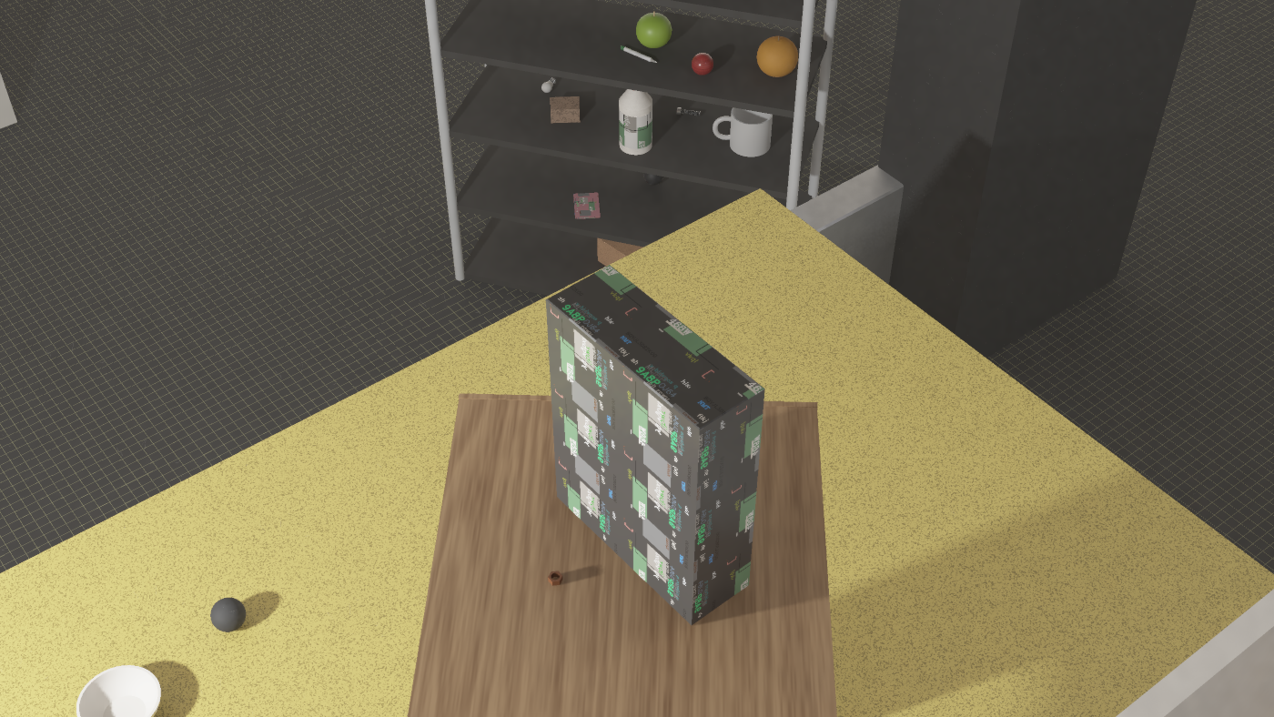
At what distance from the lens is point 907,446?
2002 mm

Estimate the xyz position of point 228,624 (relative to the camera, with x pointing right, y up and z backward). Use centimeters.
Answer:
(-46.6, -30.4, -177.3)

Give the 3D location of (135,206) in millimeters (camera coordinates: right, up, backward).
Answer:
(-1193, 362, -3692)

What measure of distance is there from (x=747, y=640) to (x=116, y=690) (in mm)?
907

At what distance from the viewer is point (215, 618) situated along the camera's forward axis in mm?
1774

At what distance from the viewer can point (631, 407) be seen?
41.41 inches

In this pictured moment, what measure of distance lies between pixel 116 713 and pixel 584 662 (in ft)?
2.70

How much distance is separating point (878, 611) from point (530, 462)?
706 mm

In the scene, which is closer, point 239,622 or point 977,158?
point 239,622

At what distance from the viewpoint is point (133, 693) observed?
1732 mm

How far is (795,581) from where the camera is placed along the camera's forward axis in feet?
3.83

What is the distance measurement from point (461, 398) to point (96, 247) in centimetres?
255.0

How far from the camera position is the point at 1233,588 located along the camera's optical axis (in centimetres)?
184.1

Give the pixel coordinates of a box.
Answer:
(654, 440)

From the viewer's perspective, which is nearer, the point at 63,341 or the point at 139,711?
the point at 139,711

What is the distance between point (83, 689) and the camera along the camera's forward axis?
1706mm

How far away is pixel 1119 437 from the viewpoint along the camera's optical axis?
124.42 inches

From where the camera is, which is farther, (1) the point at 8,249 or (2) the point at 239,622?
(1) the point at 8,249
